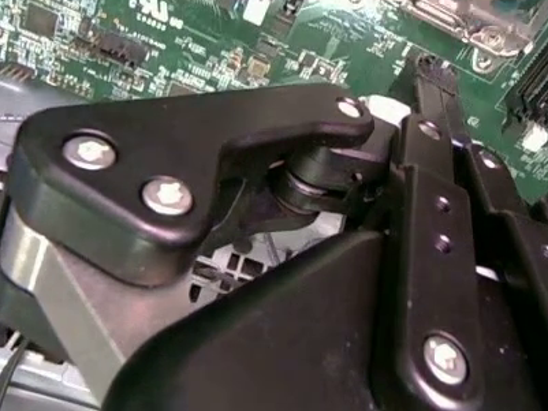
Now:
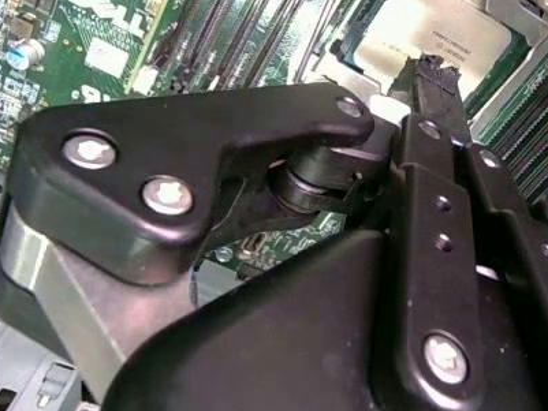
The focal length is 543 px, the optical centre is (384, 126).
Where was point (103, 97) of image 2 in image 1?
[159, 6]
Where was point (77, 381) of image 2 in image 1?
hidden
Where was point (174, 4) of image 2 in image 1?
out of view
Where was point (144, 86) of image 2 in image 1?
out of view
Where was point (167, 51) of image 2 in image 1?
out of view
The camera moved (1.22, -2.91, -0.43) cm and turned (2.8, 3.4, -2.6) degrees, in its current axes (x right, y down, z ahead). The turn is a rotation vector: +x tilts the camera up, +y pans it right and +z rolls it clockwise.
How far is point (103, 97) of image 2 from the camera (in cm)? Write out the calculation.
Match in image 1: (159, 6)
Lens distortion: small
Without the rotation = (159, 6) rotated by (-2.8, -3.4, 2.6) degrees = (128, 20)
Parallax in y = 20 - 97 = -77 px
Pixels from centre = 20 - 126 = -106 px
Depth = (focal length * move down - pixels from centre * move ahead) / parallax = (543 * (-2.91) - (-106) * (-0.43)) / (-77) = (-1580.13 - 45.58) / (-77) = -1625.71 / (-77) = 21.1 cm
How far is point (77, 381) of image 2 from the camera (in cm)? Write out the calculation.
Match in image 1: hidden, so can't triangulate
Depth ~ 23.5 cm
